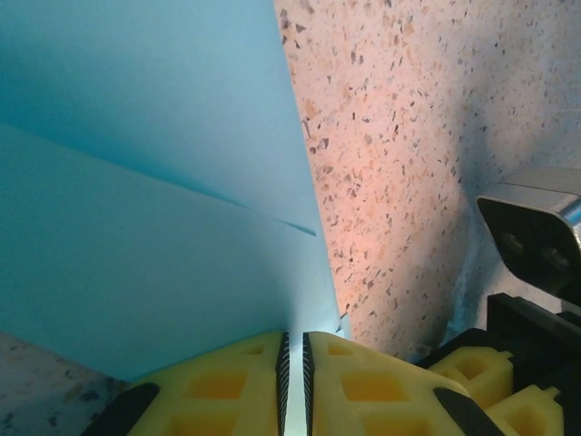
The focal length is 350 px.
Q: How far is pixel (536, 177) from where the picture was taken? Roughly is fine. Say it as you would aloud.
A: twelve centimetres
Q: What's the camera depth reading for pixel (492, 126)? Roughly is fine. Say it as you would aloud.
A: fifteen centimetres
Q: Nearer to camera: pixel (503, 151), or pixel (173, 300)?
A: pixel (173, 300)
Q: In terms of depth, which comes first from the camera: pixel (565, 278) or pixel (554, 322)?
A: pixel (565, 278)
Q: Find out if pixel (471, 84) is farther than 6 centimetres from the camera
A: yep
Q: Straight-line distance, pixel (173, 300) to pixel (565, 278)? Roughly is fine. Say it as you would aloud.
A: twelve centimetres
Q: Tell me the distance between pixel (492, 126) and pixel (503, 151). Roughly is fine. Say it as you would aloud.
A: two centimetres
